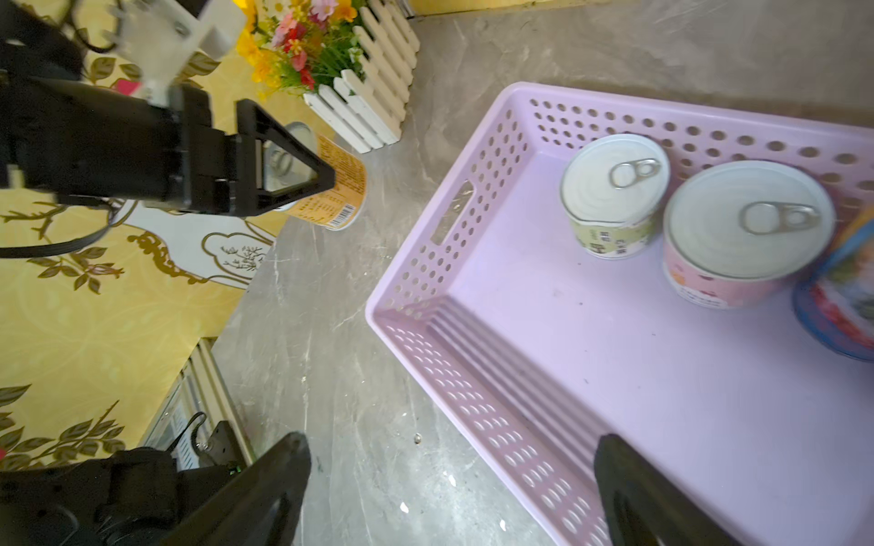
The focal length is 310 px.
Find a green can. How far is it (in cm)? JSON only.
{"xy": [613, 189], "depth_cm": 23.7}
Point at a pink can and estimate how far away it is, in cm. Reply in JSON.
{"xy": [748, 237], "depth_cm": 18.5}
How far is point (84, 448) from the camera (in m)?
0.560
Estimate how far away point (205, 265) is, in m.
0.570
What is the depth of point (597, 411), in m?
0.246
